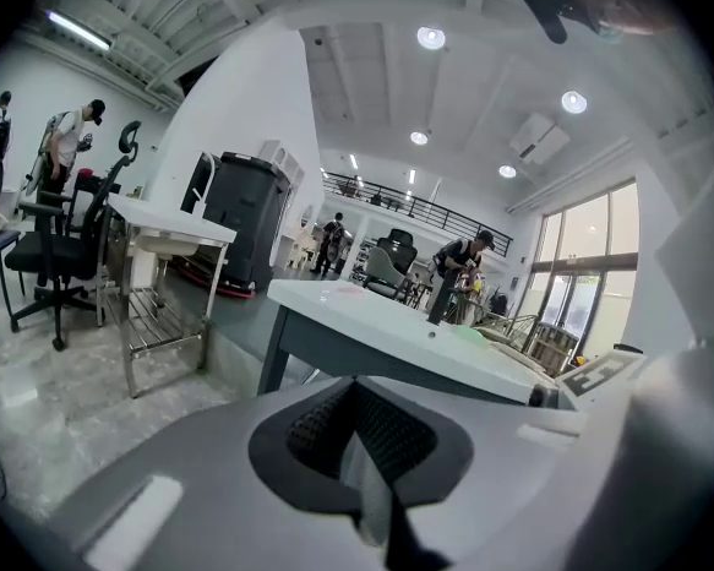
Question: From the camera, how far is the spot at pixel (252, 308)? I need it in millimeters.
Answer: The depth is 1166 millimeters.

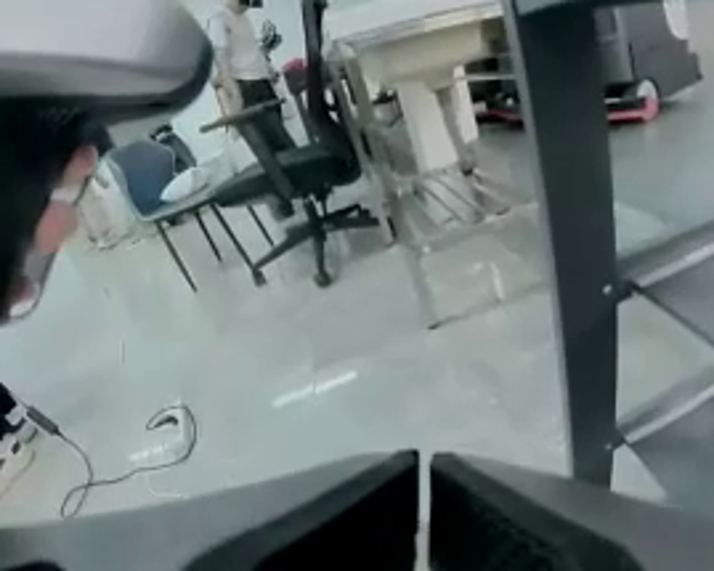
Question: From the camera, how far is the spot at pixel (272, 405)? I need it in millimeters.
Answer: The depth is 1044 millimeters.

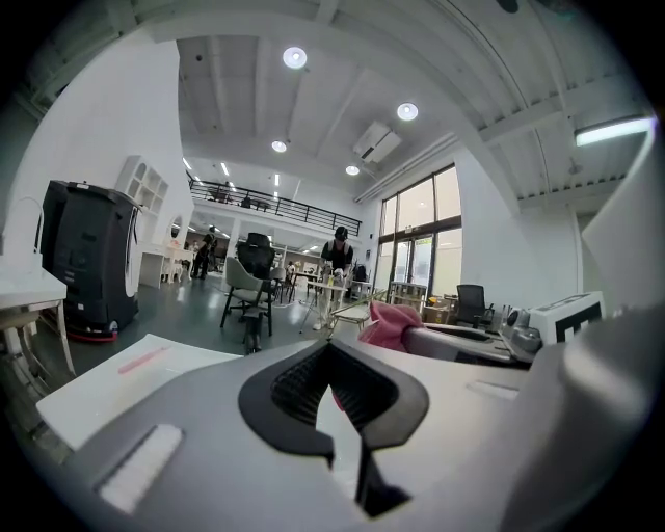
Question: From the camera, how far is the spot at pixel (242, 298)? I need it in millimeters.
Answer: The depth is 1430 millimeters.

